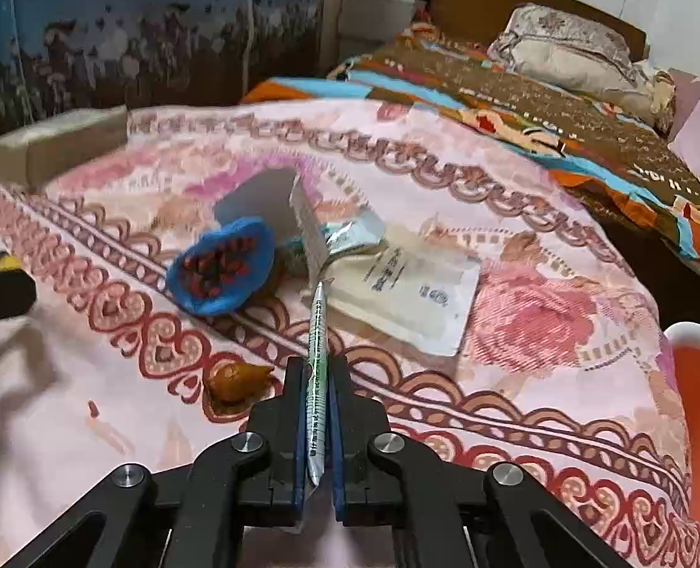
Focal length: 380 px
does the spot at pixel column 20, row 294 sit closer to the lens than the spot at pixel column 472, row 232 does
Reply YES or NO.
YES.
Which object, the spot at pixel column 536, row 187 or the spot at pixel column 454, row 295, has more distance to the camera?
The spot at pixel column 536, row 187 is the more distant one.
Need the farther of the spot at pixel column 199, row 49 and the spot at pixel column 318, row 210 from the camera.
The spot at pixel column 199, row 49 is the more distant one.
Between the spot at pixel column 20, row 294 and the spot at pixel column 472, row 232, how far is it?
About 8.7 inches.
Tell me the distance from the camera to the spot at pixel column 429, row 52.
About 55.8 inches from the camera.
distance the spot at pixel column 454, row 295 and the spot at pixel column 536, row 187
roughly 5.7 inches
